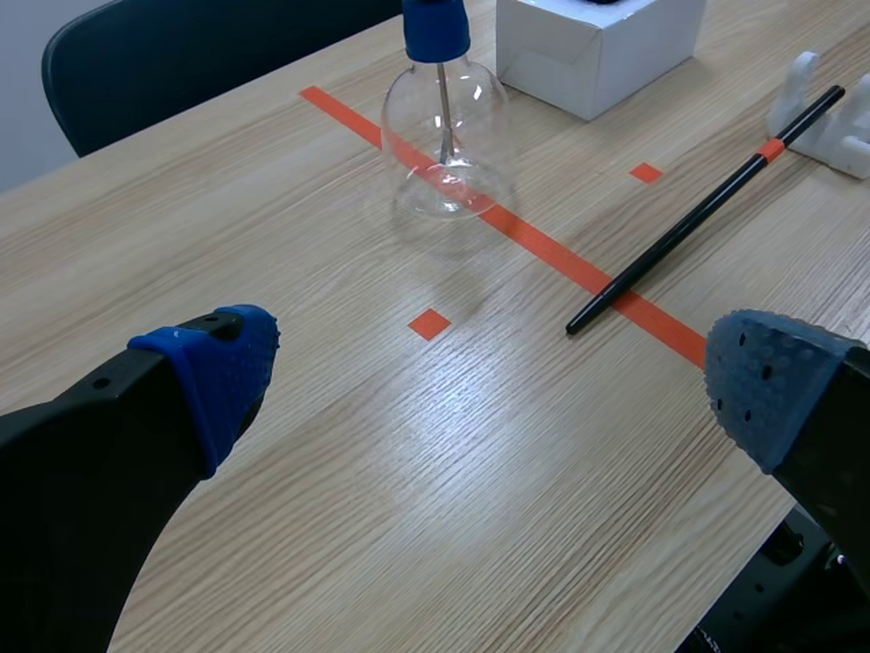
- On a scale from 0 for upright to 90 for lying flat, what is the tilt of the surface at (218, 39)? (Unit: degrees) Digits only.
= 31
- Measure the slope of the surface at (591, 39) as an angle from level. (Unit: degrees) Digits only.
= 89
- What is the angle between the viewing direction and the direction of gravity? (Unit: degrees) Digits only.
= 39
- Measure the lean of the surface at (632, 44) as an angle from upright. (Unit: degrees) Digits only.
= 1
